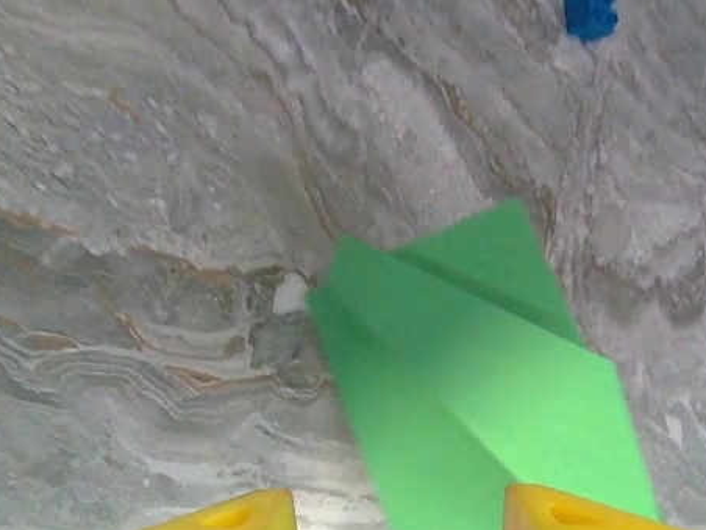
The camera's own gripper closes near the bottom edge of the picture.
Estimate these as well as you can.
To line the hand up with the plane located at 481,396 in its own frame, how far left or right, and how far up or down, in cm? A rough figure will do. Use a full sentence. The alignment correction needed for the plane located at 481,396 in the end effector's frame is 3 cm right and 5 cm down.
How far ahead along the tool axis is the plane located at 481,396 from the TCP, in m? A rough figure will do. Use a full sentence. To be level with the plane located at 481,396, the gripper must still advance 0.10 m.
